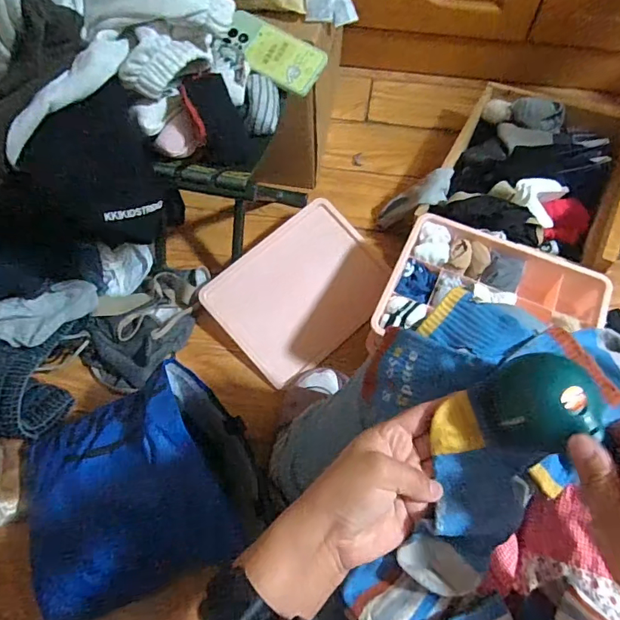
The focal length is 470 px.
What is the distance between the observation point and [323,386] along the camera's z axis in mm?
755

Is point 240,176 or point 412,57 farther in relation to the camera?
point 412,57

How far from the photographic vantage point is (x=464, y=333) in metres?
0.405

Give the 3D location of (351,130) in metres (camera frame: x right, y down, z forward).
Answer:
(0.095, -0.409, 1.066)

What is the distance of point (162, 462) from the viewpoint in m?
0.589

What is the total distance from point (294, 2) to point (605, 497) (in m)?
0.751

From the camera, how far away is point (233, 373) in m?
0.815

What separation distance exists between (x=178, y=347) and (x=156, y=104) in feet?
1.332

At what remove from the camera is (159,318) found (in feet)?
2.810

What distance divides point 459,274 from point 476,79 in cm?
62.0

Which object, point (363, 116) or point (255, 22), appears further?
point (363, 116)

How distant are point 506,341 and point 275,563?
24.7 cm

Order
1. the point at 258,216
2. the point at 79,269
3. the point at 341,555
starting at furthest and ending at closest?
the point at 258,216, the point at 79,269, the point at 341,555

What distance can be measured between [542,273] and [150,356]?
2.183 ft

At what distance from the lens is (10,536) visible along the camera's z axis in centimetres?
73.7

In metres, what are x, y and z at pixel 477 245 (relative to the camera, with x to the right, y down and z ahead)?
(0.266, -0.103, 0.744)

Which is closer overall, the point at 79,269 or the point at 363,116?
the point at 79,269

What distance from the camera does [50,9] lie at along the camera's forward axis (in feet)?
1.693

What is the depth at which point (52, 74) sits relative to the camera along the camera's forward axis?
55.4 centimetres

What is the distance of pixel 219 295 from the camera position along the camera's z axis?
820mm

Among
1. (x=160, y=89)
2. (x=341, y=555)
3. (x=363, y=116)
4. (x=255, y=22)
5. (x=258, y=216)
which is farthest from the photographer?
(x=363, y=116)

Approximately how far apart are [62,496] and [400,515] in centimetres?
50.5

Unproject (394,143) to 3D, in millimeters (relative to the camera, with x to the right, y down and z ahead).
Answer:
(187, -371, 1042)
